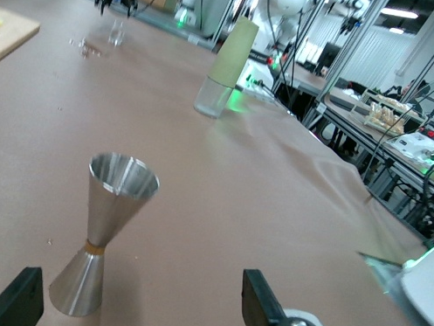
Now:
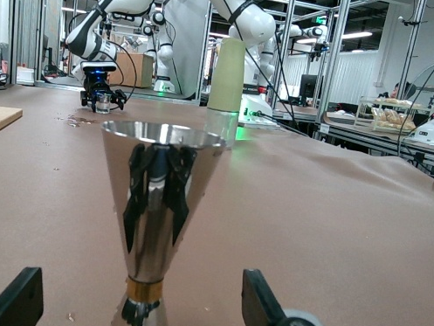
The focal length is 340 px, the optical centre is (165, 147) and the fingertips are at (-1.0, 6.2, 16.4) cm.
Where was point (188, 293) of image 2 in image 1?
[128, 244]
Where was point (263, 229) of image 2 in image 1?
[201, 206]
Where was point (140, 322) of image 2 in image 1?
[88, 262]
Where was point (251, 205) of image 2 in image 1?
[205, 182]
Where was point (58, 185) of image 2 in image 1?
[58, 127]
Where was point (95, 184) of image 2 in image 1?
[88, 133]
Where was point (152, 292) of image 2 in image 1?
[98, 251]
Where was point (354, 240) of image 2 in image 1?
[265, 233]
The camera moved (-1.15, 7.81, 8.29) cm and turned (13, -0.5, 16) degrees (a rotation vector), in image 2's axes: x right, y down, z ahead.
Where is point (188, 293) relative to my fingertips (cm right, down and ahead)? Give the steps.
In image 1: (128, 244)
Lens distortion: small
Corrected for the turn = (128, 244) rotated by (-13, 0.5, -16) degrees = (170, 341)
Disparity in y = 341 - 293 = 48 px
Pixels from centre = 341 - 147 = 194 px
Depth = (focal length * move down - pixels from centre * move ahead) / disparity = (340 * 7.81 - 194 * 8.29) / 48 = (2655.4 - 1608.26) / 48 = 1047.14 / 48 = 21.8 cm
Right of the camera = (x - centre x) * depth / focal length = (188 - 165) * 21.8 / 340 = 1.5 cm
Down from the camera = (y - centre y) * depth / focal length = (293 - 147) * 21.8 / 340 = 9.4 cm
Offset = (right, down, depth) - fingertips = (1.5, 9.4, 21.8) - (-1.0, 6.2, 16.4) = (2.5, 3.2, 5.4) cm
Is that point where the fingertips would close? no
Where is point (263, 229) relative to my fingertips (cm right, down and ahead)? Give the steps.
In image 1: (201, 206)
Lens distortion: small
Corrected for the turn = (201, 206) rotated by (-13, 0.5, -16) degrees = (233, 275)
Disparity in y = 275 - 229 = 46 px
Pixels from centre = 275 - 147 = 128 px
Depth = (focal length * move down - pixels from centre * move ahead) / disparity = (340 * 7.81 - 128 * 8.29) / 46 = (2655.4 - 1061.12) / 46 = 1594.28 / 46 = 34.7 cm
Right of the camera = (x - centre x) * depth / focal length = (263 - 165) * 34.7 / 340 = 10.0 cm
Down from the camera = (y - centre y) * depth / focal length = (229 - 147) * 34.7 / 340 = 8.4 cm
Offset = (right, down, depth) - fingertips = (10.0, 8.4, 34.7) - (-1.0, 6.2, 16.4) = (11.0, 2.2, 18.3) cm
Is that point where the fingertips would close? no
